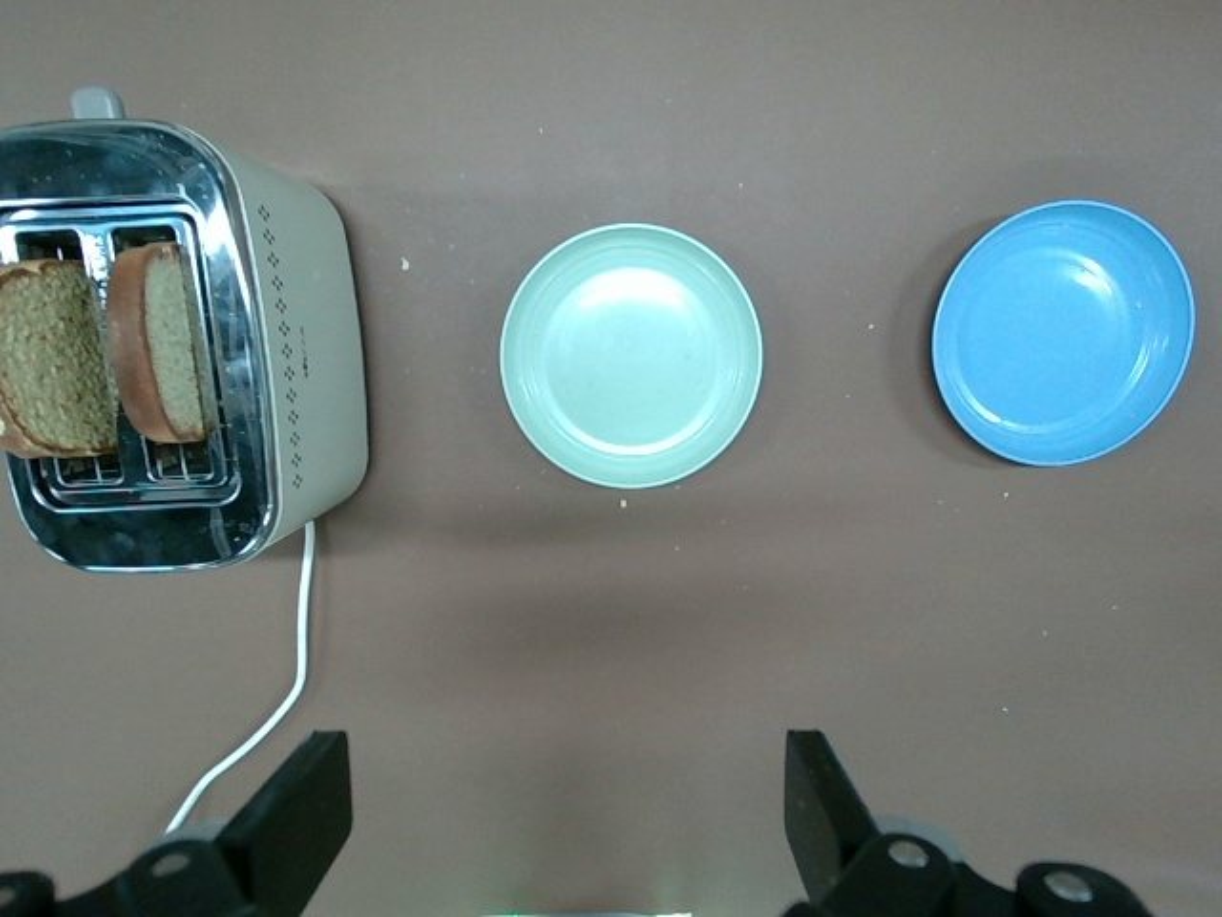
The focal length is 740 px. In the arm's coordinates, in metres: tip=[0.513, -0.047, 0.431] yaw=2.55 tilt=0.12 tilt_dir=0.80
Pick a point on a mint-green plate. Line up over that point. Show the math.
Mint-green plate: pixel (631, 339)
Going straight down, the gripper lands at: (616, 430)
Gap right in the image ≈ 0.013 m
Gap up in the image ≈ 0.071 m
Image right, in the arm's axes = (cos(yaw), sin(yaw)) = (cos(2.55), sin(2.55)) = (-0.830, 0.558)
Image up, in the arm's axes = (-sin(yaw), cos(yaw)) = (-0.558, -0.830)
Move = gap right × image right + gap up × image up = 0.013 × (-0.830, 0.558) + 0.071 × (-0.558, -0.830) = (-0.050, -0.052) m
Target = tip + move = (0.513, -0.047) + (-0.050, -0.052) = (0.463, -0.099) m
Length of the move = √((-0.050)² + (-0.052)²) = 0.072 m
Lined up before the move (within 0.02 m)? 0.072 ≥ 0.02, so no
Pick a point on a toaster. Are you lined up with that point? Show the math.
Toaster: pixel (100, 182)
Going straight down, the gripper lands at: (616, 430)
Gap right in the image ≈ -0.265 m
Gap up in the image ≈ 0.165 m
Image right, in the arm's axes = (cos(yaw), sin(yaw)) = (cos(2.55), sin(2.55)) = (-0.830, 0.558)
Image up, in the arm's axes = (-sin(yaw), cos(yaw)) = (-0.558, -0.830)
Move = gap right × image right + gap up × image up = -0.265 × (-0.830, 0.558) + 0.165 × (-0.558, -0.830) = (0.128, -0.285) m
Target = tip + move = (0.513, -0.047) + (0.128, -0.285) = (0.641, -0.332) m
Length of the move = √(0.128² + (-0.285)²) = 0.312 m
Lined up (within 0.02 m)? 0.312 ≥ 0.02, so no
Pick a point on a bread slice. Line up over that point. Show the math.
Bread slice: pixel (58, 402)
Going straight down, the gripper lands at: (616, 430)
Gap right in the image ≈ -0.298 m
Gap up in the image ≈ 0.052 m
Image right, in the arm's axes = (cos(yaw), sin(yaw)) = (cos(2.55), sin(2.55)) = (-0.830, 0.558)
Image up, in the arm's axes = (-sin(yaw), cos(yaw)) = (-0.558, -0.830)
Move = gap right × image right + gap up × image up = -0.298 × (-0.830, 0.558) + 0.052 × (-0.558, -0.830) = (0.218, -0.209) m
Target = tip + move = (0.513, -0.047) + (0.218, -0.209) = (0.731, -0.256) m
Length of the move = √(0.218² + (-0.209)²) = 0.302 m
Lined up before the move (within 0.02 m)? 0.302 ≥ 0.02, so no
